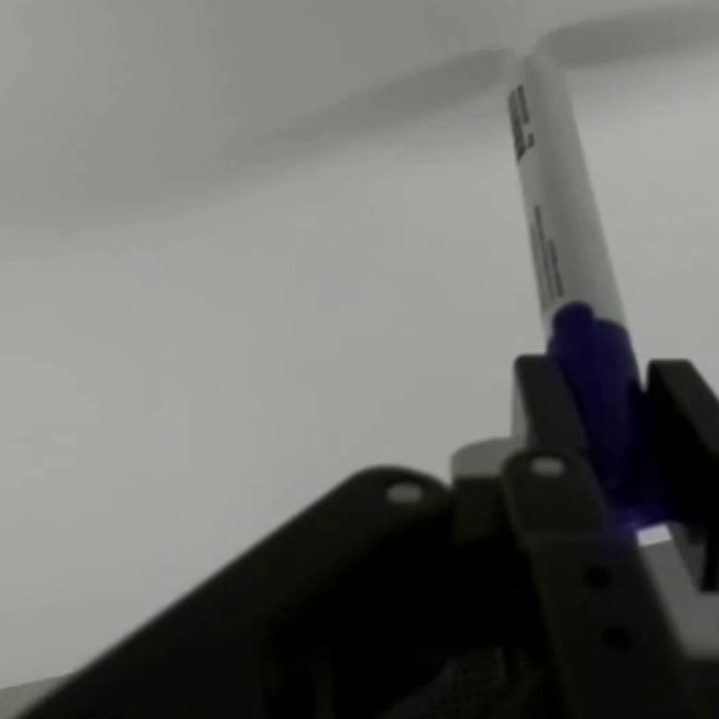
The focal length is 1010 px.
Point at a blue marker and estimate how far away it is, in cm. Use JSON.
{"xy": [570, 255], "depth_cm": 19.7}
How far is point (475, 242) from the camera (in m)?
0.322
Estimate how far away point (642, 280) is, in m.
0.349
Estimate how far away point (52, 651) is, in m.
0.614
